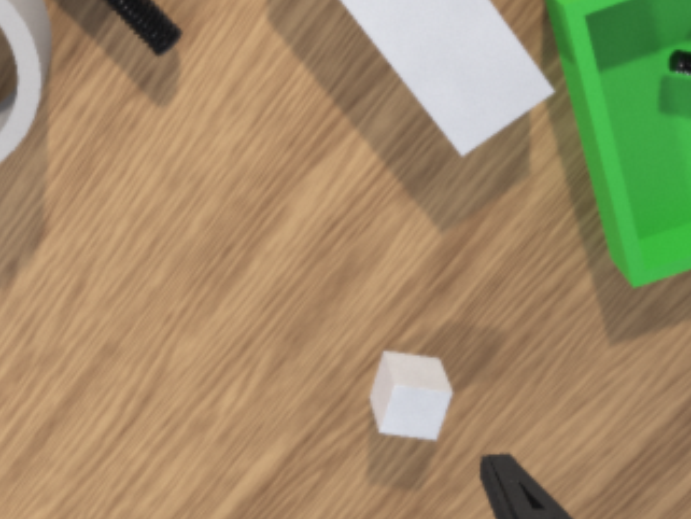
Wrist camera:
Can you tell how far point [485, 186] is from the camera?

Approximately 516 mm.

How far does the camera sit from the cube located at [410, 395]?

Approximately 533 mm.

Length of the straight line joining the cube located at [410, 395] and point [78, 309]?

Approximately 163 mm.

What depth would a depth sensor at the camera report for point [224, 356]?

Approximately 542 mm.

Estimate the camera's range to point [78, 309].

Approximately 516 mm.

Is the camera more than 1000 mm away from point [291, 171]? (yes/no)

No.

